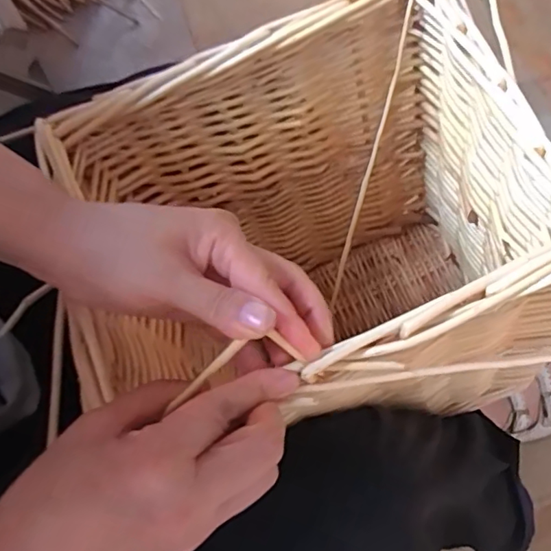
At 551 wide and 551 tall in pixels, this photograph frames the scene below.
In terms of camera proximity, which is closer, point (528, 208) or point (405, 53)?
point (528, 208)

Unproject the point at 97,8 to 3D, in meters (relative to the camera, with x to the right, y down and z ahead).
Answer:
(-0.322, -0.498, 1.101)

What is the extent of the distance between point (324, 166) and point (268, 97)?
0.307 feet

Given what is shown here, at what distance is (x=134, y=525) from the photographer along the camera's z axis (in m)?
0.215

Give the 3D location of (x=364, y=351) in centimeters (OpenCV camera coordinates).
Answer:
(4.6, 3.9, 27.1)

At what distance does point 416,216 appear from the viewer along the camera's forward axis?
594 mm

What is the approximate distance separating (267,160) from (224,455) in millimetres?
275

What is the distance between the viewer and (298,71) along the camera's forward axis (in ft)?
1.273

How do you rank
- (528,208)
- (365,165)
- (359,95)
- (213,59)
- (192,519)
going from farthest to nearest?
(365,165)
(359,95)
(213,59)
(528,208)
(192,519)

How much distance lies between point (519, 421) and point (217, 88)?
51.6 cm

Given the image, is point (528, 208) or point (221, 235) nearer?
point (221, 235)

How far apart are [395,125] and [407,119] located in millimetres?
12

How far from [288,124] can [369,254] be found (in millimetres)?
236

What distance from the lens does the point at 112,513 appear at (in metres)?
0.214

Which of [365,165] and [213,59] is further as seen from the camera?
[365,165]

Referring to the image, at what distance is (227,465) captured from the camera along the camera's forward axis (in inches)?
9.03

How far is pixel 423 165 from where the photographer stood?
0.512 meters

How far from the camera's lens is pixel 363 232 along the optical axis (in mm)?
590

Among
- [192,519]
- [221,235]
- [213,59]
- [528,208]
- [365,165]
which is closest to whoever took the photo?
[192,519]

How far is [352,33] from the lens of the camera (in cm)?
37.2

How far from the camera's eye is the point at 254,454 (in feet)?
0.762

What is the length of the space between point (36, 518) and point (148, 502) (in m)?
0.047

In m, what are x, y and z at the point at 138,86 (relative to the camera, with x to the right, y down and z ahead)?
(-0.085, -0.122, 0.375)
